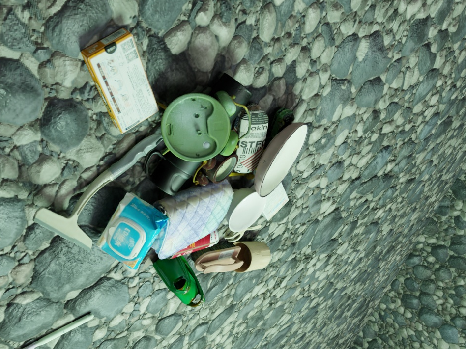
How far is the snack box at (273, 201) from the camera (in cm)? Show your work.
Edges: (261, 214), (285, 190)
Real size across the line of sight ≈ 8.9 cm
Apparent size = sqrt((285 - 261)^2 + (214 - 190)^2) = 34 px
Focal length ≈ 450 px
Distance from the camera = focal length * real size / apparent size = 450 * 8.9 / 34 = 117.8 cm
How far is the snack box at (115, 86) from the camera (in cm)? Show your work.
Edges: (103, 38), (142, 122)
Real size across the line of sight ≈ 14.2 cm
Apparent size = sqrt((142 - 103)^2 + (122 - 38)^2) = 93 px
Distance from the camera = focal length * real size / apparent size = 450 * 14.2 / 93 = 68.7 cm
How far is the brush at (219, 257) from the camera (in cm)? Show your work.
Edges: (197, 270), (243, 260)
Real size across the line of sight ≈ 12.1 cm
Apparent size = sqrt((243 - 197)^2 + (270 - 260)^2) = 47 px
Distance from the camera = focal length * real size / apparent size = 450 * 12.1 / 47 = 115.9 cm
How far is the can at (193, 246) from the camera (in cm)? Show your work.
Edges: (169, 258), (217, 232)
Real size across the line of sight ≈ 12.4 cm
Apparent size = sqrt((217 - 169)^2 + (258 - 232)^2) = 55 px
Distance from the camera = focal length * real size / apparent size = 450 * 12.4 / 55 = 101.5 cm
